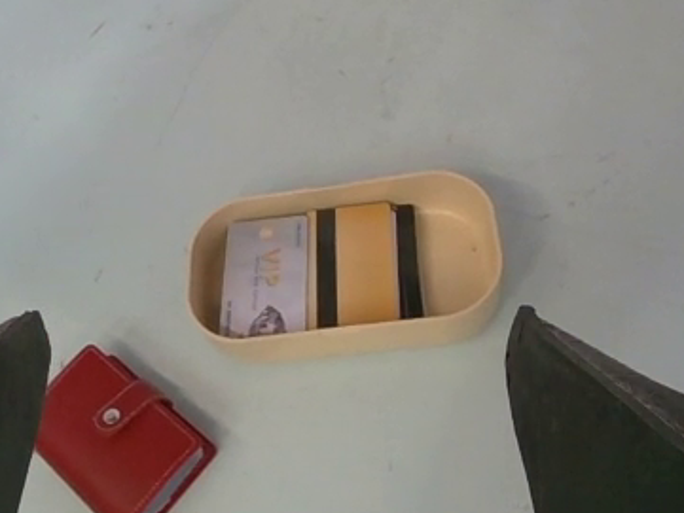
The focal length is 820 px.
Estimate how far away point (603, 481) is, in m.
0.106
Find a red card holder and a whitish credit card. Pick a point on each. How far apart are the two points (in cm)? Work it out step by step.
Red card holder: at (124, 447), depth ≈ 47.1 cm
Whitish credit card: at (262, 286), depth ≈ 50.7 cm
Offset in the image plane ≈ 12.0 cm
Depth offset = 50.7 - 47.1 = 3.6 cm
Total distance = sqrt(offset in the image plane^2 + depth offset^2) = sqrt(12.0^2 + 3.6^2) = 12.5 cm
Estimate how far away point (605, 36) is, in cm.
57.6
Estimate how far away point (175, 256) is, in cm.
56.8
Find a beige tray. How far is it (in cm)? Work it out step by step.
Pixel: (457, 229)
Opposite edges: (188, 288), (500, 249)
Size in pixels = sqrt((500 - 188)^2 + (288 - 249)^2) = 314 px
Real size ≈ 19.3 cm
Distance = focal length * real size / size in pixels = 820 * 19.3 / 314 = 50.4 cm
